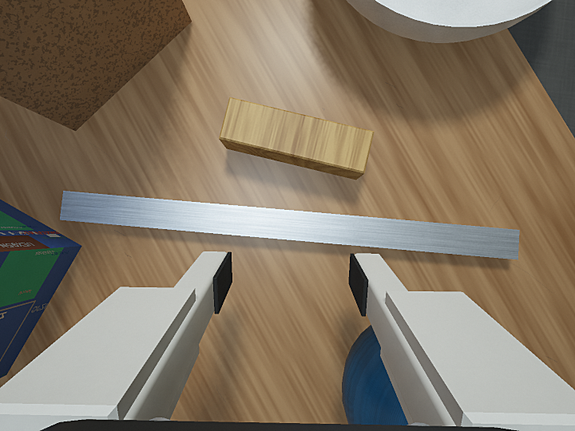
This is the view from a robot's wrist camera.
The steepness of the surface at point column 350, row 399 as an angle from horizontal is 76°.
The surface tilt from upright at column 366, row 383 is 27°.
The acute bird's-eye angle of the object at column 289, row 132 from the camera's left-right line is 14°.
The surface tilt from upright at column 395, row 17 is 2°.
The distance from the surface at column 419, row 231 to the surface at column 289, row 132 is 8.4 cm.
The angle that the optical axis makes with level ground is 87°.
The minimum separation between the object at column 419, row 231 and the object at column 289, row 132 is 2.0 cm.
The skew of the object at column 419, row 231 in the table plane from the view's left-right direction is 5°.
